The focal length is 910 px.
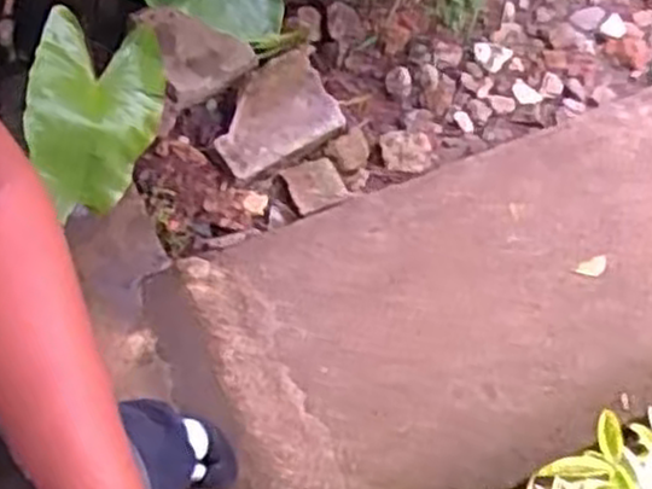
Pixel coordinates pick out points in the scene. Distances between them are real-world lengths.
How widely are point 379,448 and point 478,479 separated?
0.583 feet

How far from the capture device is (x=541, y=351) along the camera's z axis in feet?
5.653

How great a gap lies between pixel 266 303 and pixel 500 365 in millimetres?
449

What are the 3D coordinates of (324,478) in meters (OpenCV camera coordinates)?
(-0.003, 0.401, 1.571)

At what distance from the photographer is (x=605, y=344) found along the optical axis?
175.3 centimetres

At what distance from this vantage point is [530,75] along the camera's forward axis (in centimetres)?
205.6

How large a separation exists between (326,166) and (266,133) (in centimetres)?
15.0

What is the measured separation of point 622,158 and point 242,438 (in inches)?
39.78

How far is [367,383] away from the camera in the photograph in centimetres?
162.2

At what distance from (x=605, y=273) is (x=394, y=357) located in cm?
48.3

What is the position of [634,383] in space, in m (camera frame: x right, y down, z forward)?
(0.580, 0.260, 1.721)

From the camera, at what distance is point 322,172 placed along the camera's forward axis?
1.838 metres

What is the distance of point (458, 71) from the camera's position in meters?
2.023

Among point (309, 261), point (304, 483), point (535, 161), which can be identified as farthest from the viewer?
point (535, 161)

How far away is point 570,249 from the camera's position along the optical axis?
1.829 m

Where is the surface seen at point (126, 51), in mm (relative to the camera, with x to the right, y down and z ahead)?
(-285, -276, 1282)

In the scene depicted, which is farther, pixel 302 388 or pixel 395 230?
pixel 395 230

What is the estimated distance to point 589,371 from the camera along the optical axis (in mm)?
1722

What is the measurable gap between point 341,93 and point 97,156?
0.832 meters

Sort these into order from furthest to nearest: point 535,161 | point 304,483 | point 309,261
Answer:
point 535,161 → point 309,261 → point 304,483

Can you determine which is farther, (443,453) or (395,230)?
(395,230)

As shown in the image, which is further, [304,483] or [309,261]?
[309,261]

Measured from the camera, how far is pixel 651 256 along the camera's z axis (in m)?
1.850
